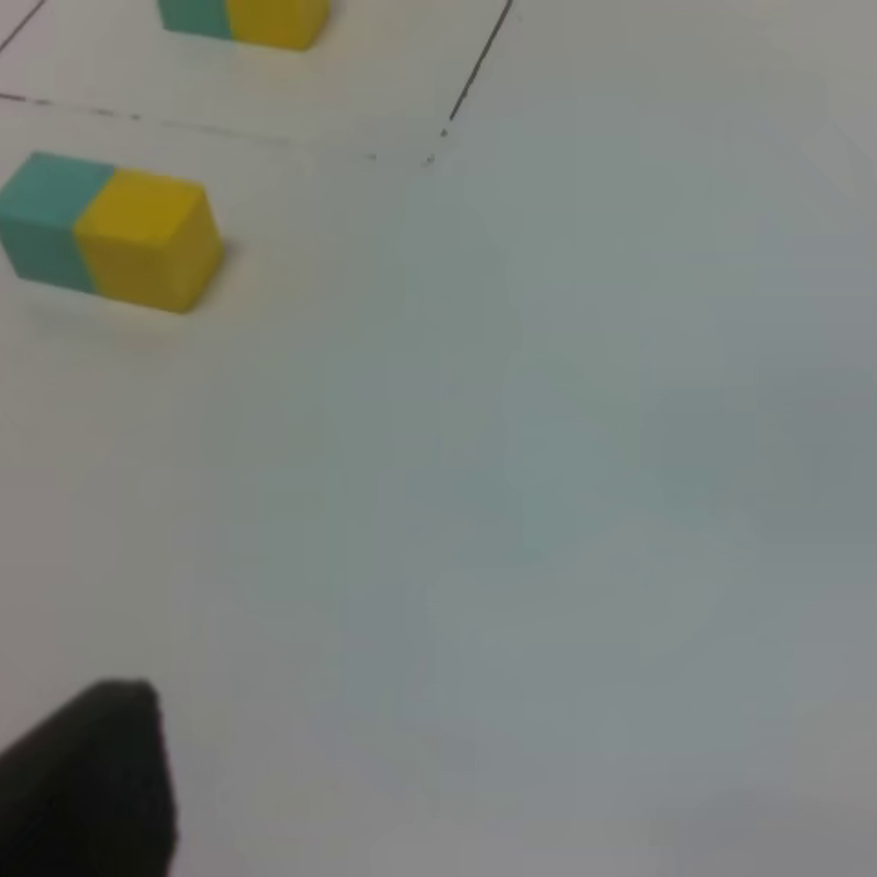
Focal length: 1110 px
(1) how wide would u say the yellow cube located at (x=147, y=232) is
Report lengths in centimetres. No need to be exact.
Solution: 6 cm.
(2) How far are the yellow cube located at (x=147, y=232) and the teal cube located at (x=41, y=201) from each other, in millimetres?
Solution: 49 mm.
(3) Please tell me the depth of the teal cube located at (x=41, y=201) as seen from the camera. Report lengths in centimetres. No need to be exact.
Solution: 46 cm.
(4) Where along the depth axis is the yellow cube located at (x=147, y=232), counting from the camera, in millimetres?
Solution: 450 mm.
